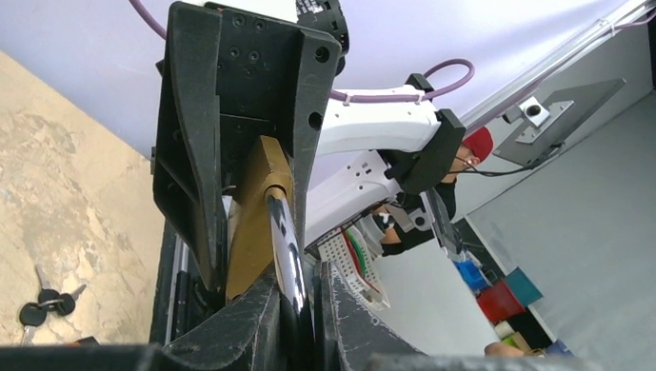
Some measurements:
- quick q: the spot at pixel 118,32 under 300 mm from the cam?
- no
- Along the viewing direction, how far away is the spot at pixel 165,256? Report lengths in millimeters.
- Maybe 612 mm.
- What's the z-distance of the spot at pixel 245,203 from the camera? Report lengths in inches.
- Estimated at 6.4 in.
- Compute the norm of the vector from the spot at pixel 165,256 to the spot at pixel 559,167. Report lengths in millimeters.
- About 3253 mm.
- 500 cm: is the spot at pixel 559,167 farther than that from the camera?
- no
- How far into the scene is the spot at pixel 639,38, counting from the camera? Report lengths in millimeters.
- 2772 mm from the camera.
